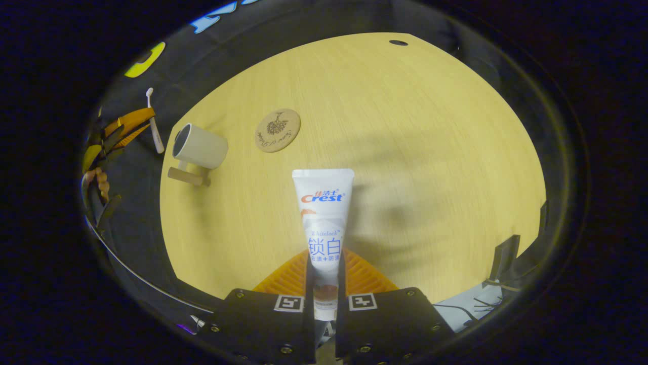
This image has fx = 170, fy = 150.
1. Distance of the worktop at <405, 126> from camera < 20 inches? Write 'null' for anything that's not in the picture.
yes
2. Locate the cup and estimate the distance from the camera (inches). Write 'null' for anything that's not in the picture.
<201, 147>, 10 inches
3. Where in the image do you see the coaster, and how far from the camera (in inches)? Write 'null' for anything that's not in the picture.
<277, 130>, 11 inches
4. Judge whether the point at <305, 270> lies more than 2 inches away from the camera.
yes
